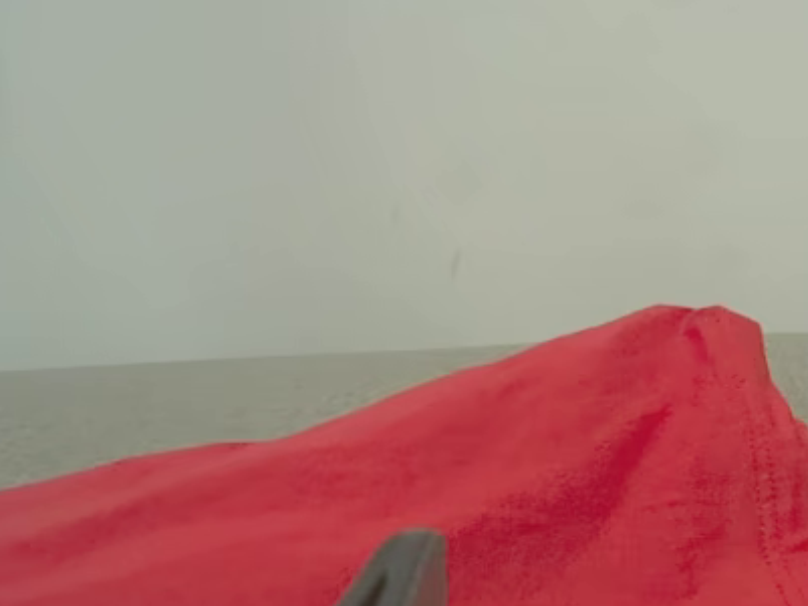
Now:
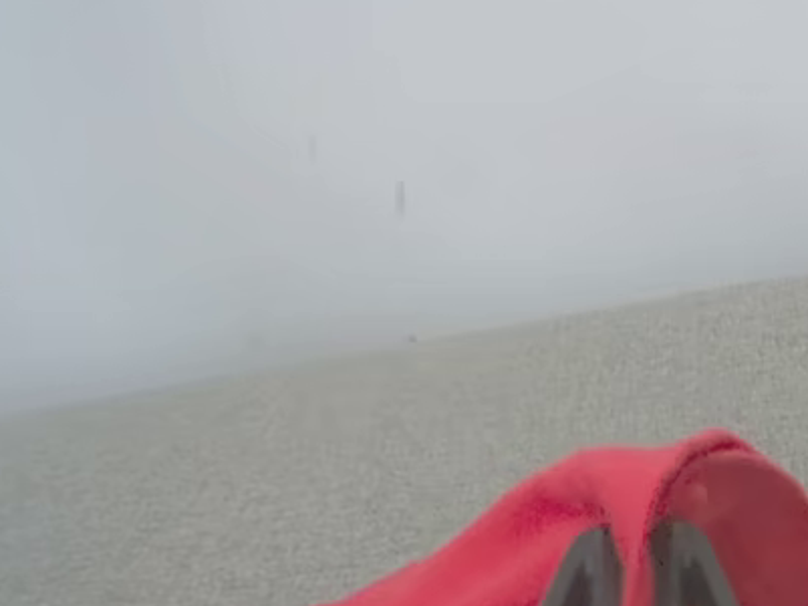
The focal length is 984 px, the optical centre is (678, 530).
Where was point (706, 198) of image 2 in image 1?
[707, 290]
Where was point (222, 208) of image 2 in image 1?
[320, 241]
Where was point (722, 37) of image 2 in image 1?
[737, 168]
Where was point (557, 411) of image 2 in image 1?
hidden
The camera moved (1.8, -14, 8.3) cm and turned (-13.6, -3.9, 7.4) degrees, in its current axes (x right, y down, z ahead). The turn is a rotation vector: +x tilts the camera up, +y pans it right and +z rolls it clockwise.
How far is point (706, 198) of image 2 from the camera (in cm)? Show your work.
Same point in image 1: (707, 290)
Lens distortion: small
Without the rotation = (707, 290) rotated by (13.6, 3.9, -7.4) degrees = (730, 15)
Disparity in y = 15 - 198 = -183 px
Pixels from centre = 15 - 530 = -515 px
Depth = (focal length * move down - pixels from centre * move ahead) / disparity = (984 * (-14) - (-515) * 8.3) / (-183) = (-13776 - (-4274.5)) / (-183) = -9501.5 / (-183) = 51.9 cm
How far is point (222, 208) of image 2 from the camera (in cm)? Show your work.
Same point in image 1: (320, 241)
Lens distortion: small
Without the rotation = (320, 241) rotated by (13.6, 3.9, -7.4) degrees = (311, 25)
Disparity in y = 25 - 208 = -183 px
Pixels from centre = 25 - 530 = -505 px
Depth = (focal length * move down - pixels from centre * move ahead) / disparity = (984 * (-14) - (-505) * 8.3) / (-183) = (-13776 - (-4191.5)) / (-183) = -9584.5 / (-183) = 52.4 cm
